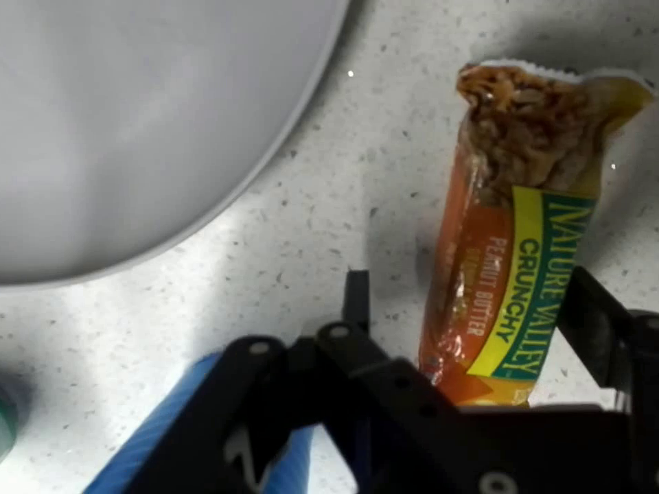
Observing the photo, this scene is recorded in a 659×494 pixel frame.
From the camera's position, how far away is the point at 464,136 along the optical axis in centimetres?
13.4

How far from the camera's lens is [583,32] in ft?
0.444

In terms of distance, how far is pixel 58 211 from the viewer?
0.581ft

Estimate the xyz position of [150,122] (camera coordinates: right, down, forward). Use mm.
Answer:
(-55, -39, 162)

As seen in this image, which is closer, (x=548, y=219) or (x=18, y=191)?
(x=548, y=219)

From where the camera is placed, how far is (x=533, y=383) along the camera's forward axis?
150 millimetres

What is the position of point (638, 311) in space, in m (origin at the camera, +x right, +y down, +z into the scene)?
(0.082, 0.017, 0.128)

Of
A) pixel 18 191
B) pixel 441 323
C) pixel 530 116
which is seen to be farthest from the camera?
pixel 18 191

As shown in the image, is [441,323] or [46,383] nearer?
[441,323]

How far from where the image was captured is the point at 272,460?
11.5 centimetres

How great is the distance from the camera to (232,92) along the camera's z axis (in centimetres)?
15.1

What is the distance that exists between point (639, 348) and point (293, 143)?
0.111 meters

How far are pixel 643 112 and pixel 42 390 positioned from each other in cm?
24.9

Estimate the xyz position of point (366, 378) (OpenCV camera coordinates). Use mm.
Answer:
(7, 26, 98)

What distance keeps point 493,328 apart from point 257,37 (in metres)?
0.107

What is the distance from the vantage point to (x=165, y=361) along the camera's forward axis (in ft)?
0.687

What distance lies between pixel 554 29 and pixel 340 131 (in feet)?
0.222

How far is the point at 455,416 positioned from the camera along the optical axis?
8.6 centimetres

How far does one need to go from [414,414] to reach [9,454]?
0.231 meters

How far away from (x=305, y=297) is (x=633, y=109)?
0.119m

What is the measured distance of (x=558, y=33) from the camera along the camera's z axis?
0.136 meters

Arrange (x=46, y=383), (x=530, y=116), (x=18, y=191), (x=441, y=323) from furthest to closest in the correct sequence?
(x=46, y=383) > (x=18, y=191) > (x=441, y=323) > (x=530, y=116)

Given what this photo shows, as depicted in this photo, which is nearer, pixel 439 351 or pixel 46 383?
pixel 439 351
